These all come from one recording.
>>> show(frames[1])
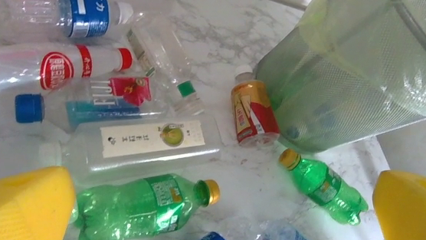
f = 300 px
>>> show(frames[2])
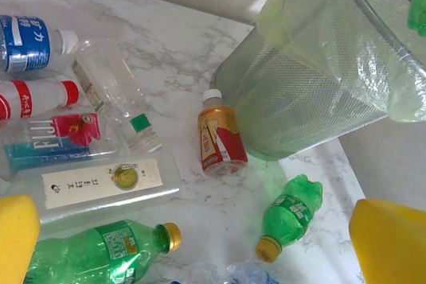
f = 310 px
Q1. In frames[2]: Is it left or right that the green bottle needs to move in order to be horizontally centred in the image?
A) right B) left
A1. A) right

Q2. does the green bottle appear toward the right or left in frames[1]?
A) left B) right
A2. B) right

